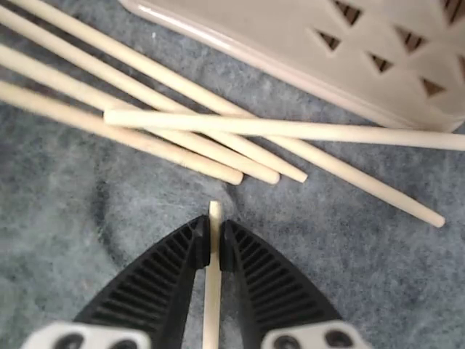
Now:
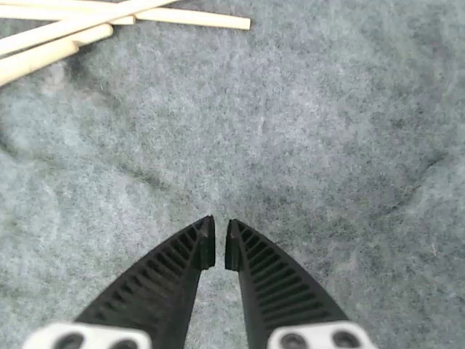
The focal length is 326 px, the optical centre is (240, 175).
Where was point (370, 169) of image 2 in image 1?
out of view
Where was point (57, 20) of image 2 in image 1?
[217, 112]
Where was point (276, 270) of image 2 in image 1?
on the gripper
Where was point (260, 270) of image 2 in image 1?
on the gripper
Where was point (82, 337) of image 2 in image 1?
on the gripper
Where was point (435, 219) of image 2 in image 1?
out of view
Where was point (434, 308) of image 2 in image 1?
out of view
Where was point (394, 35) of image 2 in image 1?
out of view
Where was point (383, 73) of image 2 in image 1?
out of view
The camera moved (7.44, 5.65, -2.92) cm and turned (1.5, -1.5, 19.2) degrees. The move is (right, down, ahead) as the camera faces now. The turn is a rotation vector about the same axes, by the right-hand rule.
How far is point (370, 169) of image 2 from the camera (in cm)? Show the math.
Match in image 1: out of view, so can't triangulate
Depth by eye ≈ 14.8 cm
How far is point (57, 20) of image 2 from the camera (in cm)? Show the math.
Match in image 1: (217, 112)
Lens distortion: small
With the camera's turn undone = (217, 112) rotated by (-1.5, 1.5, -19.2) degrees = (208, 130)
Shift in x = 208 - 57 = 151 px
Pixels from centre = 208 - 240 = -32 px
Depth = (focal length * move right - pixels from centre * move ahead) / shift = (326 * 7.44 - (-32) * (-2.92)) / 151 = (2425.44 - 93.44) / 151 = 2332 / 151 = 15.4 cm
